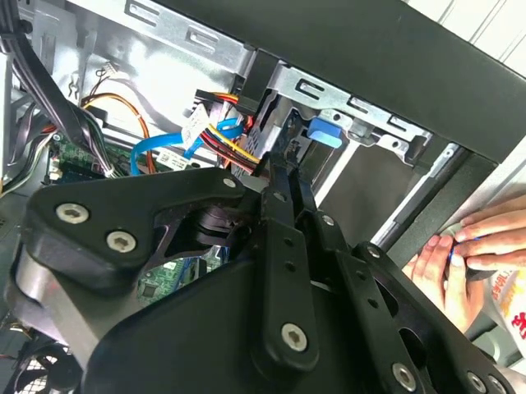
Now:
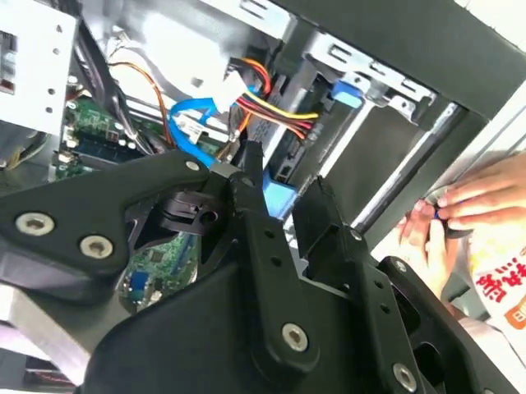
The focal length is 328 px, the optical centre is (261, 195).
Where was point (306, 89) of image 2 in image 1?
[280, 126]
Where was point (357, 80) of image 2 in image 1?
[336, 117]
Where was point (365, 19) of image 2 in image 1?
[336, 50]
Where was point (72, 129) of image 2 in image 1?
[58, 160]
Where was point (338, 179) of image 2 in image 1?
[334, 217]
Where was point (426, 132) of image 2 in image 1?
[423, 176]
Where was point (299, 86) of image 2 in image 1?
[274, 122]
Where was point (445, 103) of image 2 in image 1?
[442, 143]
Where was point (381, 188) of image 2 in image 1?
[373, 237]
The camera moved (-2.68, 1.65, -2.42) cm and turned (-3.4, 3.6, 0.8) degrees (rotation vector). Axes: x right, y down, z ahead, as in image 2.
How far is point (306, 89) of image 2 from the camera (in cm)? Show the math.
Match in image 1: (280, 126)
Lens distortion: small
Corrected for the turn = (280, 126) rotated by (3.4, -3.6, -0.8) degrees = (258, 105)
Parallax in x = 258 − 306 = -48 px
Pixels from centre = 258 − 261 = -3 px
Depth = (focal length × move right − pixels from centre × move ahead) / parallax = (328 × (-2.68) − (-3) × (-2.42)) / (-48) = (-879.04 − 7.26) / (-48) = -886.3 / (-48) = 18.5 cm
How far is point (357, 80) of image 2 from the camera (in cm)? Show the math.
Match in image 1: (336, 117)
Lens distortion: small
Corrected for the turn = (336, 117) rotated by (3.4, -3.6, -0.8) degrees = (314, 96)
Parallax in x = 314 − 357 = -43 px
Pixels from centre = 314 − 261 = 53 px
Depth = (focal length × move right − pixels from centre × move ahead) / parallax = (328 × (-2.68) − 53 × (-2.42)) / (-43) = (-879.04 − (-128.26)) / (-43) = -750.78 / (-43) = 17.5 cm
